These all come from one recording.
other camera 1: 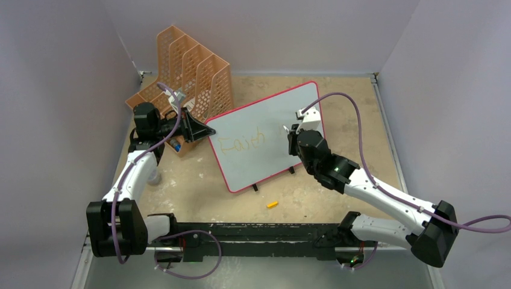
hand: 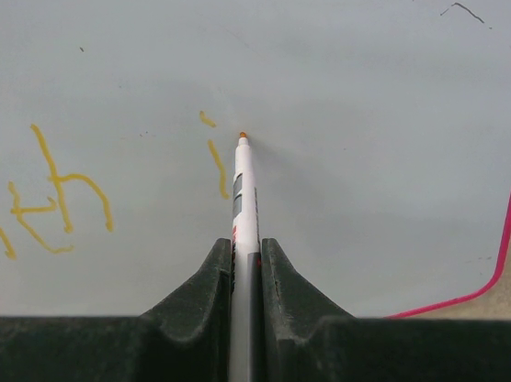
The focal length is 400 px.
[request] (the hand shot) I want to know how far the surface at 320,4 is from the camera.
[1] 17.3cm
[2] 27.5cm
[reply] [1]
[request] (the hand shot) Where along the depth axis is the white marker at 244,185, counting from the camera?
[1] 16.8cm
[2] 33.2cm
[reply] [1]
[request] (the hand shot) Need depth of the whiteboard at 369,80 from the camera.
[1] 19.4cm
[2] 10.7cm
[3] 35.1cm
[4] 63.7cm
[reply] [1]
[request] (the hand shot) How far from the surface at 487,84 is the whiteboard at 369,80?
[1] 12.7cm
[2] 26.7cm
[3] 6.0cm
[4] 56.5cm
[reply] [3]
